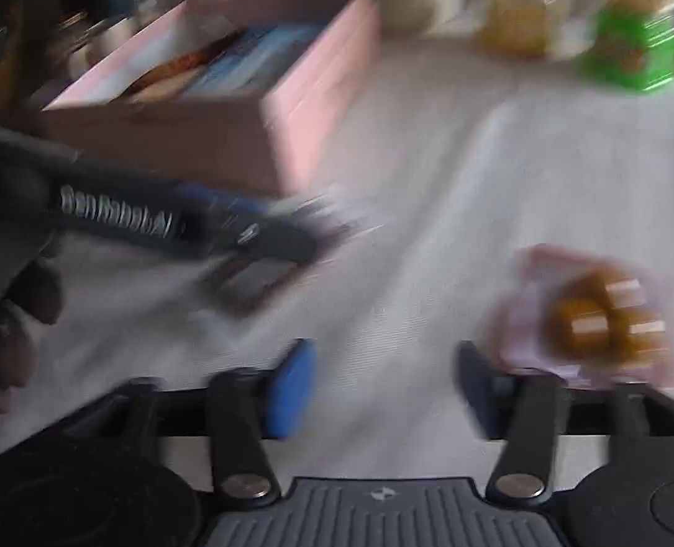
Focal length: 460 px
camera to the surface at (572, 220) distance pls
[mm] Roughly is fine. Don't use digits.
two hundred thirty-one millimetres
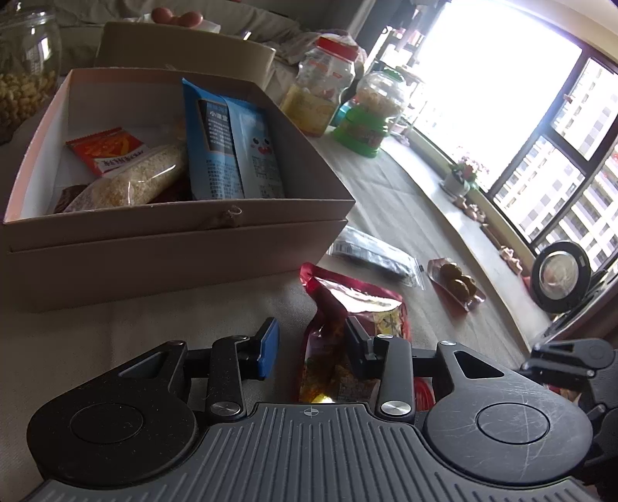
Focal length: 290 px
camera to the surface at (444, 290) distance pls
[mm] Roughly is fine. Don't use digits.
two hundred eighty-five millimetres
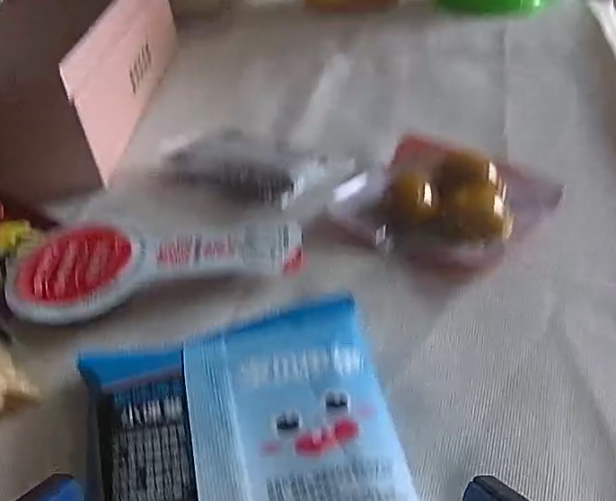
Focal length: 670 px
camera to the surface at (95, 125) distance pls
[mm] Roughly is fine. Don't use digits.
three hundred fifteen millimetres
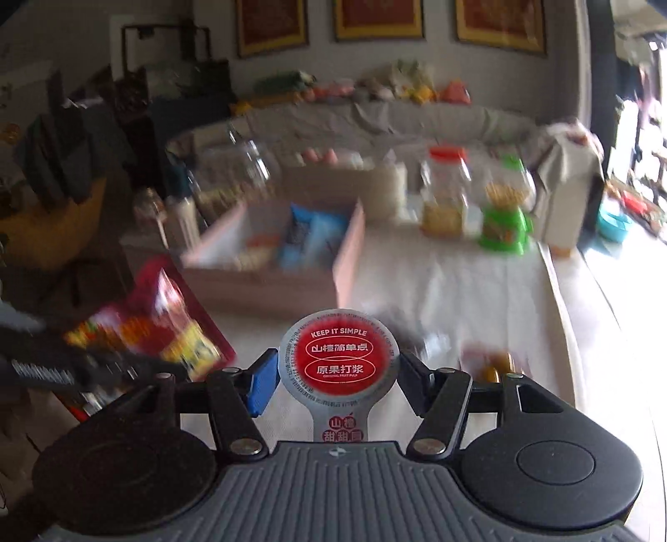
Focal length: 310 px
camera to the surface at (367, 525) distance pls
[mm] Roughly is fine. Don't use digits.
thirty-six millimetres
